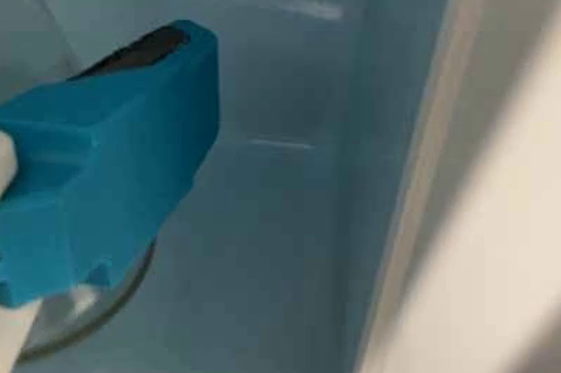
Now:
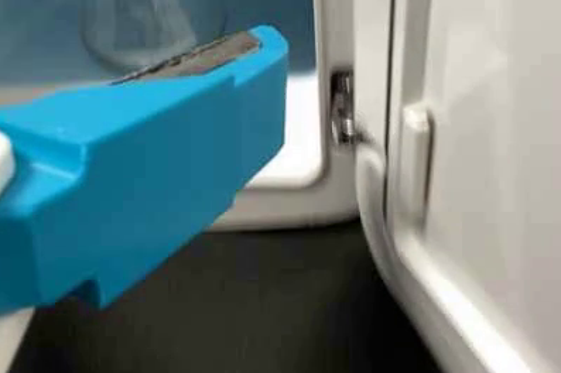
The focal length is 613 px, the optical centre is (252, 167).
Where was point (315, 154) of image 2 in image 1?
out of view
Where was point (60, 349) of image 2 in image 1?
out of view
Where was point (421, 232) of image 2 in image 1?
out of view
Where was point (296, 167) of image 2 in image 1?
out of view
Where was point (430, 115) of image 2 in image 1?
out of view
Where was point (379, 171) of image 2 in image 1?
out of view
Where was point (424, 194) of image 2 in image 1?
out of view
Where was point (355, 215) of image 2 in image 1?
out of view
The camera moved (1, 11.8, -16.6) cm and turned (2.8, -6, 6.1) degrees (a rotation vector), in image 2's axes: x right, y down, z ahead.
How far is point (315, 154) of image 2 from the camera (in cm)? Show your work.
Match in image 1: out of view, so can't triangulate
Depth by eye ≈ 26.6 cm
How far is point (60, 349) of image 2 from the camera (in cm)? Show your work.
Match in image 1: out of view, so can't triangulate
Depth by eye ≈ 23.7 cm
